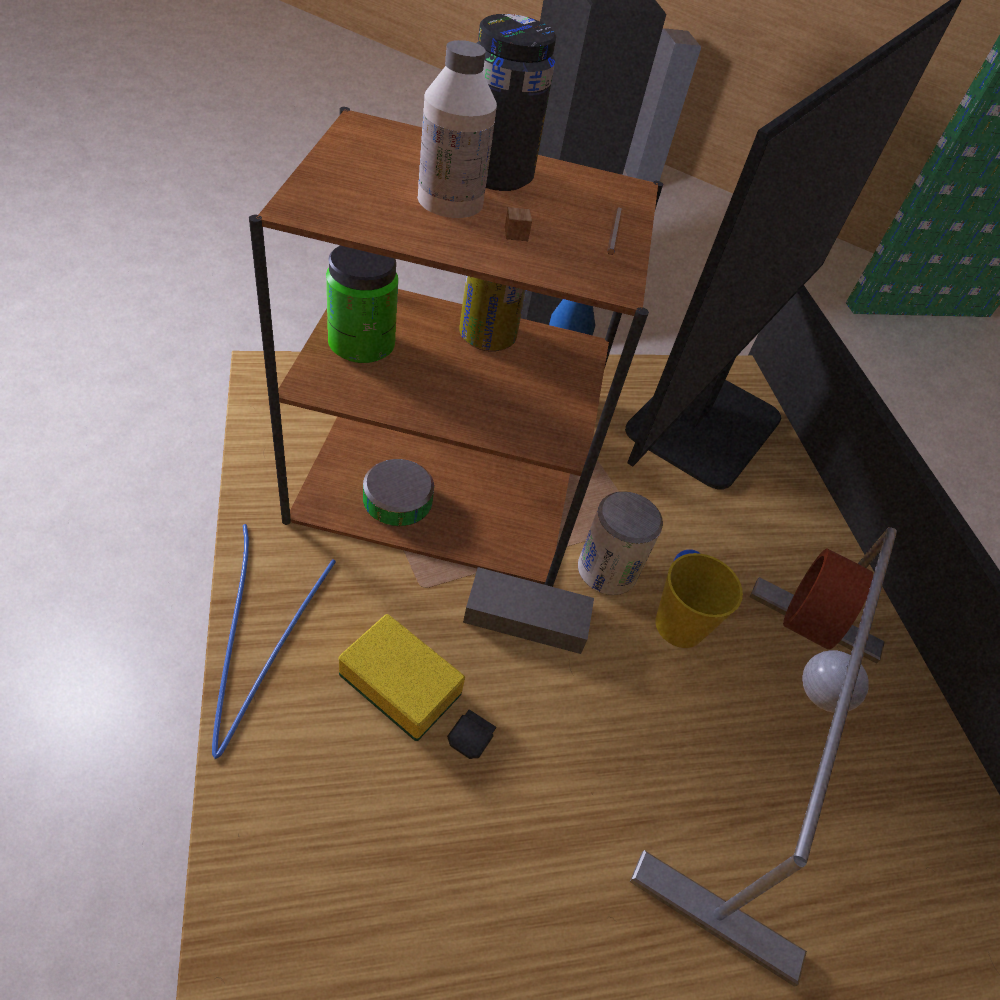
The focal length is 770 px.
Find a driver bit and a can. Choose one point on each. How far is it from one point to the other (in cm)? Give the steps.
Driver bit: at (614, 231), depth ≈ 67.9 cm
Can: at (398, 492), depth ≈ 91.7 cm
Gap in the image plane ≈ 31.7 cm
Depth gap = 91.7 − 67.9 = 23.8 cm
Total distance = √(gap in the image plane² + depth gap²) = √(31.7² + 23.8²) = 39.6 cm
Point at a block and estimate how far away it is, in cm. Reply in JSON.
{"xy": [518, 224], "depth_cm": 64.6}
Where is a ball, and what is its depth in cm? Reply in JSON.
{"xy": [831, 680], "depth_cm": 69.7}
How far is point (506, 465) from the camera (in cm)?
102.0
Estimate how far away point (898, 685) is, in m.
0.893
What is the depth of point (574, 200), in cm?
71.7
